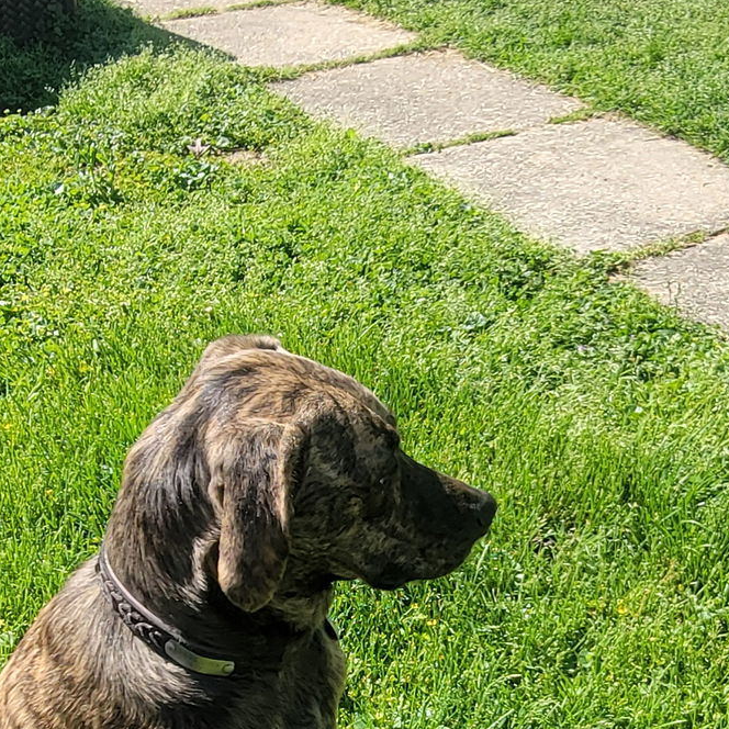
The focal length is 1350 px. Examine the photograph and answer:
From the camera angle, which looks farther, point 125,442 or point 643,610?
point 125,442

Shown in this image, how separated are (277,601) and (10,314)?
3.29 metres

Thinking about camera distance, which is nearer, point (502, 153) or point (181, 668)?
point (181, 668)

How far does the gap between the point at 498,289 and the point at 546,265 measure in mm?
291

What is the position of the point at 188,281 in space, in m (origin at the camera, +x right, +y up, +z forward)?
(-0.66, 0.30, 5.13)

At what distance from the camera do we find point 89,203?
5.93 m

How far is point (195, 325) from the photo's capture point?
4742 mm

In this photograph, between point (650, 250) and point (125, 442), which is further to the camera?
point (650, 250)

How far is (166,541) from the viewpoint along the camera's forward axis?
2057mm

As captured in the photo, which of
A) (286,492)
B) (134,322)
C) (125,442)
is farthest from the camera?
(134,322)

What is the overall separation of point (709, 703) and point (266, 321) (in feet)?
7.25

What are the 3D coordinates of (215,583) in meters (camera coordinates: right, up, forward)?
(-0.23, -0.33, 2.03)

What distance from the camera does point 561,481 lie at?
150 inches

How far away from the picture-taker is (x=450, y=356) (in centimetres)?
451

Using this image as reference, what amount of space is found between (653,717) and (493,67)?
493cm

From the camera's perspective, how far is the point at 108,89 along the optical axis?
704 centimetres

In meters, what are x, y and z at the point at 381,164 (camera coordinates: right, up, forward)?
(0.07, 0.85, 6.05)

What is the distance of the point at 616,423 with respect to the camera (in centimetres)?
410

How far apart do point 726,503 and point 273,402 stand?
6.74ft

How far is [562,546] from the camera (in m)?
3.63

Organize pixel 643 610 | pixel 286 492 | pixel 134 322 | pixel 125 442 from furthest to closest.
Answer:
1. pixel 134 322
2. pixel 125 442
3. pixel 643 610
4. pixel 286 492

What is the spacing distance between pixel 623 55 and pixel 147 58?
2476 millimetres

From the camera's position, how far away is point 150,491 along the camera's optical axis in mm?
2072
